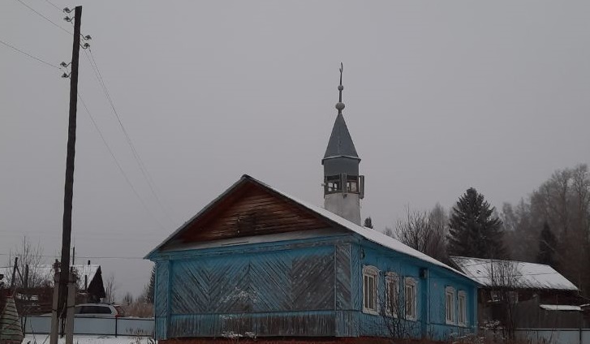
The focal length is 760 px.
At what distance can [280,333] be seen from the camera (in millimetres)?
20918

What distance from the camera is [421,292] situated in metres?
26.0

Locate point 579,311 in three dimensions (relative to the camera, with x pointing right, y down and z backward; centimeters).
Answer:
(1545, 755, -4049)

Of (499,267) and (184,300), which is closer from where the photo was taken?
(184,300)

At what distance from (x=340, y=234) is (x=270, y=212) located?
280 centimetres

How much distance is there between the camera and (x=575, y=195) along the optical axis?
6910 centimetres

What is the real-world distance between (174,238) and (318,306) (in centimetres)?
532

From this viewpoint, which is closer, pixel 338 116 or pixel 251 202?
pixel 251 202

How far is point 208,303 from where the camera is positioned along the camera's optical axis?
2249 cm

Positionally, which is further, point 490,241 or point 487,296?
point 490,241

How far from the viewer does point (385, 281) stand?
22.4 meters

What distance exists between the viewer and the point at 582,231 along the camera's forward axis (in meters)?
60.4

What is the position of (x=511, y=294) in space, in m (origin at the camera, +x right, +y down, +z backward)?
(9.86, 5.56, -34.08)

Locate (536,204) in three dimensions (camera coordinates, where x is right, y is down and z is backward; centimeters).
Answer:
(2477, 337, -7676)

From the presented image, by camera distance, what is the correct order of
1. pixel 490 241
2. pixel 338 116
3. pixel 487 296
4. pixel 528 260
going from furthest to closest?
pixel 528 260, pixel 490 241, pixel 487 296, pixel 338 116

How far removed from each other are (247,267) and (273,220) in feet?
5.14

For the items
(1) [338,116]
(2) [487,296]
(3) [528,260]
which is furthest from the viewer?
(3) [528,260]

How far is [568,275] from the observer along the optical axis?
59.2m

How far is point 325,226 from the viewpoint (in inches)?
821

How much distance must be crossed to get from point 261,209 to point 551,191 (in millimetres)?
56802

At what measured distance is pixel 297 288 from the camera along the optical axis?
20868 mm

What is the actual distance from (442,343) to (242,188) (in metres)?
8.10

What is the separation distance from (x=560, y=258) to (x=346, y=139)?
1338 inches
